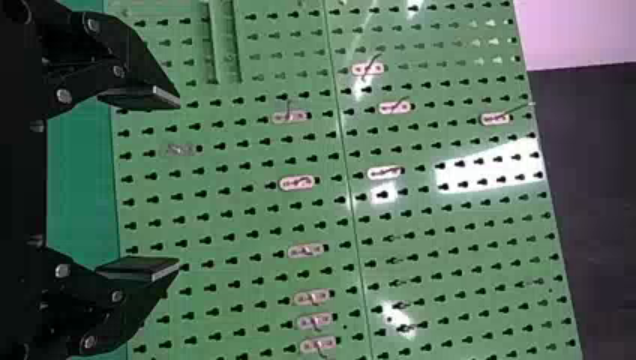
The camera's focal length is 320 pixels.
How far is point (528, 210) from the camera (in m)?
0.76
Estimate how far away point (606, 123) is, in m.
1.56
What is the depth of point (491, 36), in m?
0.80
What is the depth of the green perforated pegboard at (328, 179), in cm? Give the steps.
Real size ≈ 97.4 cm
Edge pixels: (116, 179), (545, 179)
Apparent size = 545 - 116 = 429 px
Depth = focal length × real size / apparent size = 320 × 97.4 / 429 = 72.7 cm
